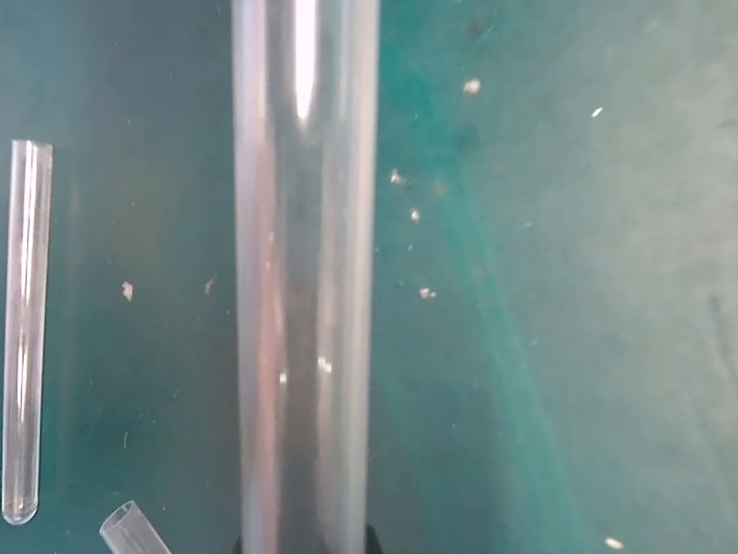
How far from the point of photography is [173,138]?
18.1 cm

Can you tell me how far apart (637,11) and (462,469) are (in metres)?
0.119

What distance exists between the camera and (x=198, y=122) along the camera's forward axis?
177 mm

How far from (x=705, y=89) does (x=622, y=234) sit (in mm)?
36

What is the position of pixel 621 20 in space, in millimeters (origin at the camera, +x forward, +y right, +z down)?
(136, 61, -59)

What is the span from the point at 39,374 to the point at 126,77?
0.392ft

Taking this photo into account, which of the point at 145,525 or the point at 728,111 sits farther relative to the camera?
the point at 145,525

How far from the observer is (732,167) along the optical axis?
0.132 meters

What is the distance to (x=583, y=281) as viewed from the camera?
0.143 metres

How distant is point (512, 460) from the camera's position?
0.498 ft

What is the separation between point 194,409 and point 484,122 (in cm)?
12.9

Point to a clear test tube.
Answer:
[306, 184]

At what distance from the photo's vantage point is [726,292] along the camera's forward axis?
134mm

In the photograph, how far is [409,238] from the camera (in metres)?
0.157

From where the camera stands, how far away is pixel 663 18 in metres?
0.134

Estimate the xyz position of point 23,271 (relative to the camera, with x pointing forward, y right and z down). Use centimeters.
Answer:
(20.7, -14.7, -0.2)

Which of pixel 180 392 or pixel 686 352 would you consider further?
pixel 180 392
